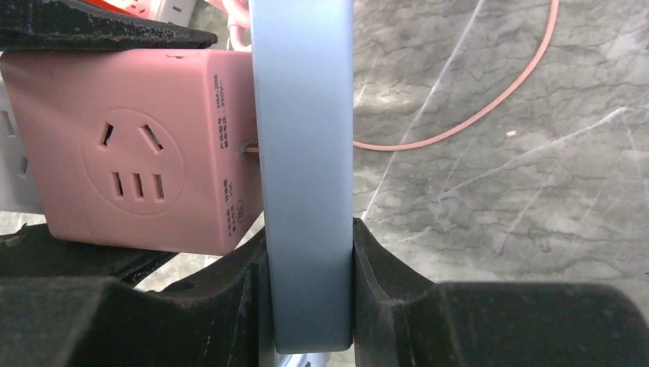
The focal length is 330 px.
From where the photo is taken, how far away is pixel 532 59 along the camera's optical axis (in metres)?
0.168

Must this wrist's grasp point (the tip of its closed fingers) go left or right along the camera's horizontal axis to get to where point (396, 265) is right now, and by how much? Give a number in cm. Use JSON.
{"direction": "right", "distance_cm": 2.3}

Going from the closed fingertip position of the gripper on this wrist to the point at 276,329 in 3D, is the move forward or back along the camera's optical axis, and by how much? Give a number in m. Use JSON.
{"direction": "back", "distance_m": 0.041}

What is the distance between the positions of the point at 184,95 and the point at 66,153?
0.042 metres

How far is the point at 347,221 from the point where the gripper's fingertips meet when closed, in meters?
0.051

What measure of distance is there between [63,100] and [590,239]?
0.213 metres

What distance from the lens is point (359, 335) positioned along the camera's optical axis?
0.104m

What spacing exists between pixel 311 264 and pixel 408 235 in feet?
0.360

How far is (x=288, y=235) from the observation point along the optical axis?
0.327ft

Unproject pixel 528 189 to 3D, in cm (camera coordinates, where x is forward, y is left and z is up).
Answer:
(16.9, -10.1, -0.4)

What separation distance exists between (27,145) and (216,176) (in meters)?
0.057

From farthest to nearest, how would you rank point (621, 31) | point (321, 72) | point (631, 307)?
point (621, 31) > point (321, 72) > point (631, 307)

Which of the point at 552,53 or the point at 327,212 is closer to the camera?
the point at 327,212

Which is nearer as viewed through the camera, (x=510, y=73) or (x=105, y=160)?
(x=105, y=160)

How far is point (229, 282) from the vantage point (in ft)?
0.249

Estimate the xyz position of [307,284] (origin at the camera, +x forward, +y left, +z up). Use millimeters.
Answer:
(103, 7, -32)

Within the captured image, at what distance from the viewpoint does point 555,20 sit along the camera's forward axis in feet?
0.538

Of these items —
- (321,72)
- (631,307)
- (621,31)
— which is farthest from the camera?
(621,31)

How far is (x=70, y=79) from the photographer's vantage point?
8.5 centimetres

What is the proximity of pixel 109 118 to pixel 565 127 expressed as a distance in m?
0.190

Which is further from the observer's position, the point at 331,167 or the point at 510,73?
the point at 510,73

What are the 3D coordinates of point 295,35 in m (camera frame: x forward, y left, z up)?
(0.085, 0.009, 0.038)

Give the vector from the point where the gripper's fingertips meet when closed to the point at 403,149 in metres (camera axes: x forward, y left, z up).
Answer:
(0.050, -0.050, 0.038)

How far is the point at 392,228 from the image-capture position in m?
0.202

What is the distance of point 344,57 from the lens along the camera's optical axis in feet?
0.290

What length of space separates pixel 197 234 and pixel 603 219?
17.7 cm

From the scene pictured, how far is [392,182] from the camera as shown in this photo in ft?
0.665
